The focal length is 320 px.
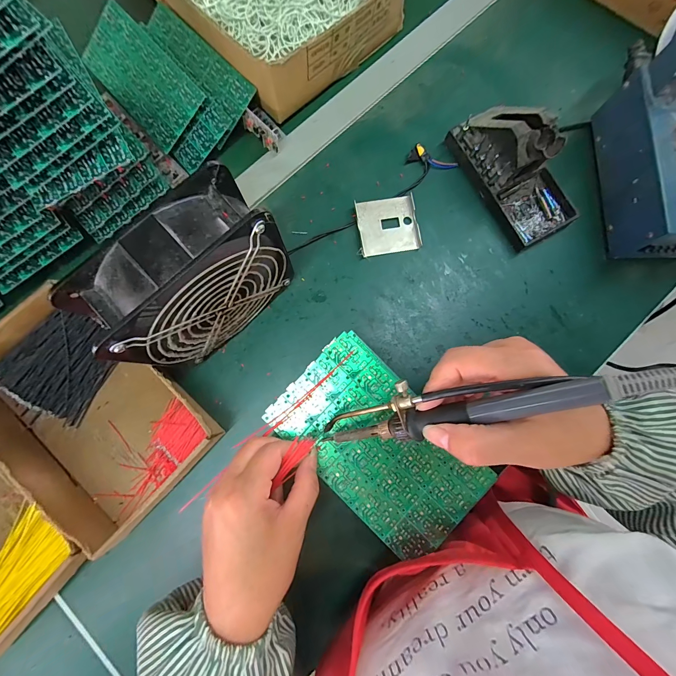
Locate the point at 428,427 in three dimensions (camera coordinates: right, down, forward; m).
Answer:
(0.055, 0.055, 0.193)

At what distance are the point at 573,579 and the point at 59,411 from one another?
46.2 centimetres

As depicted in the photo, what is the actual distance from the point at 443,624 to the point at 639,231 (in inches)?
15.96

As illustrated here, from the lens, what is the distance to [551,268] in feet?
1.190

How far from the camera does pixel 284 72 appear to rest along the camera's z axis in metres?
0.331

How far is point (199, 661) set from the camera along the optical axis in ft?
0.606

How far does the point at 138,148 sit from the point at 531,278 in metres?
0.464

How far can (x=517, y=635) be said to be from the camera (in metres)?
0.187

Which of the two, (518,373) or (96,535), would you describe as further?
(96,535)

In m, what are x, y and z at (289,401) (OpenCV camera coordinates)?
(-0.042, 0.055, 0.272)

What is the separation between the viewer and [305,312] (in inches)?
13.90

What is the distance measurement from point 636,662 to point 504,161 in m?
0.389

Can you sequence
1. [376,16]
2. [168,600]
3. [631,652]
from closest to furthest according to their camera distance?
[631,652]
[168,600]
[376,16]

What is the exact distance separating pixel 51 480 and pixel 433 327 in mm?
416

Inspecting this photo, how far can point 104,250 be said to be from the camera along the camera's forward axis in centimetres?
20.7

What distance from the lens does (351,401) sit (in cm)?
27.1

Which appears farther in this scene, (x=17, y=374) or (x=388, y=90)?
(x=388, y=90)

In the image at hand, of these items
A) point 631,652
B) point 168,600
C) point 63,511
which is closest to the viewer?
point 631,652

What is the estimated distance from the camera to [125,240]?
20.7 cm

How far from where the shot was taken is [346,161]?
378 mm

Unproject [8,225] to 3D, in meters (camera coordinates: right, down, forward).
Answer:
(-0.324, -0.110, 0.310)

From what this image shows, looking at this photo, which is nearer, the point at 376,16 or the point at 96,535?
the point at 96,535

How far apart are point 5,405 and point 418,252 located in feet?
1.560
